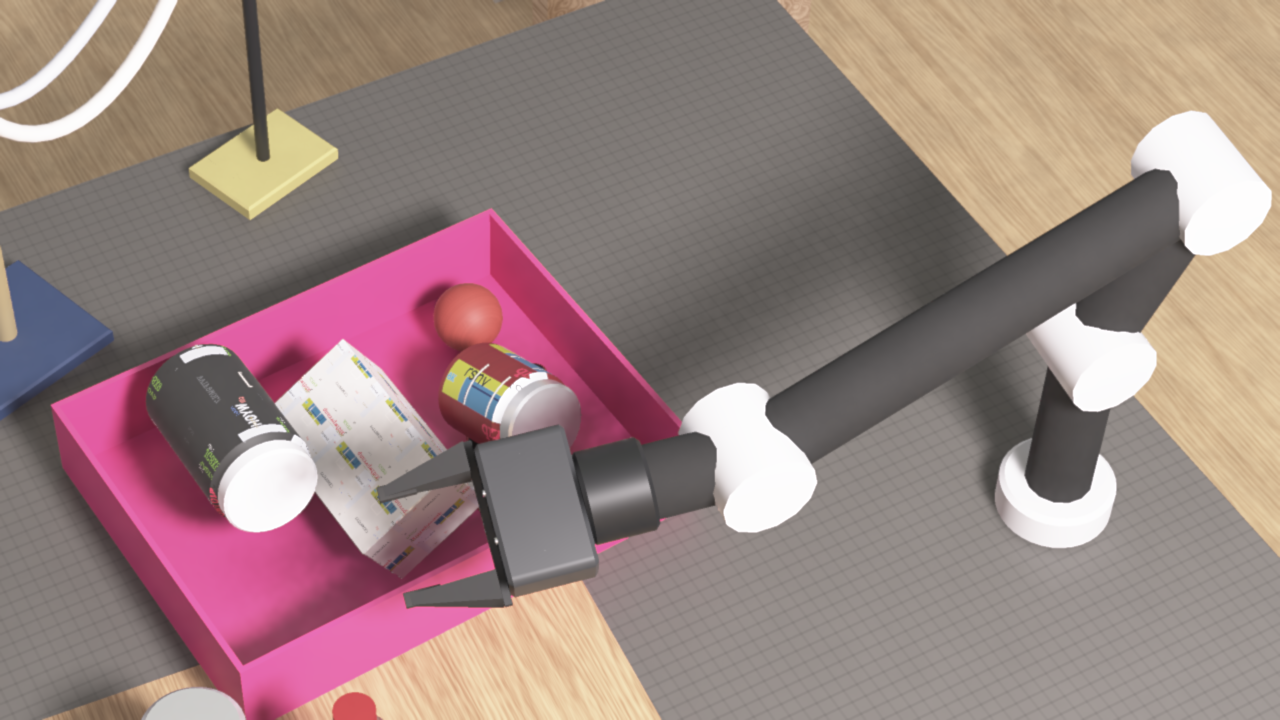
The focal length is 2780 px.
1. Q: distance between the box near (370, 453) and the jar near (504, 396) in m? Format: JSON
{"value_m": 0.11}
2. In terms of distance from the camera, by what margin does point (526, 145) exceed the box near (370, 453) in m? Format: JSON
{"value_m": 0.35}
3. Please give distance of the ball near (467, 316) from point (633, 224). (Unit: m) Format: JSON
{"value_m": 0.22}
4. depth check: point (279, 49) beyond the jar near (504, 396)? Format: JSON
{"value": true}
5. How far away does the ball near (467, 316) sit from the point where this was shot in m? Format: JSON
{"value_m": 2.25}
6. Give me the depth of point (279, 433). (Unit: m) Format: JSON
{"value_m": 2.06}
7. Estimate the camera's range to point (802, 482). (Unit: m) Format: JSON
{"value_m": 1.90}
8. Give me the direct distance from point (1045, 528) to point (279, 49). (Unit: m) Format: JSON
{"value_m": 1.94}
